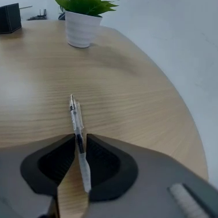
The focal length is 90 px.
Let me know the depth of the spot at pixel column 138, row 113. Give it in meters. Number only.
0.185

Is the spot at pixel column 70, row 32 nearer to the point the photo was taken from than the potted green plant @ column 81, row 16? Write 1 for yes and 0 for no.
0

From where the camera stands, is the spot at pixel column 5, row 123 or the spot at pixel column 85, row 82 closer?
spot at pixel column 5, row 123

From the viewpoint of this shot, is the marker @ column 76, row 120 under 0.07 m away? Write 1 for yes and 0 for no.
0

Which has more distance from the camera: the spot at pixel column 117, row 118 or the spot at pixel column 26, row 115?
spot at pixel column 117, row 118

Give me the range from the camera to the spot at pixel column 5, row 90. Give it in meters. Number only.
0.079

